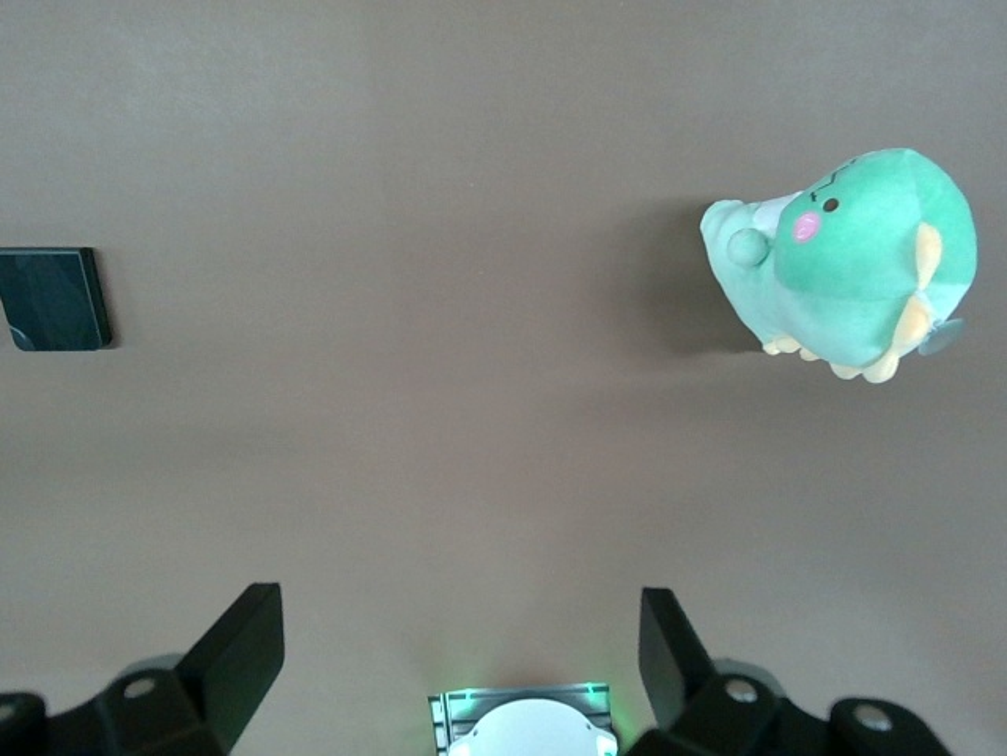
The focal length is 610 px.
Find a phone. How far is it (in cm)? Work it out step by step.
Position in the image: (54, 298)
Opposite edges: (55, 248), (55, 350)
Size in pixels = 350 - 248 = 102 px
Physical size ~ 8.5 cm
Depth = focal length * physical size / size in pixels = 610 * 8.5 / 102 = 50.8 cm
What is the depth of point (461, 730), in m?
0.682
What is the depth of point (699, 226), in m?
0.493
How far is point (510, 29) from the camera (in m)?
0.442
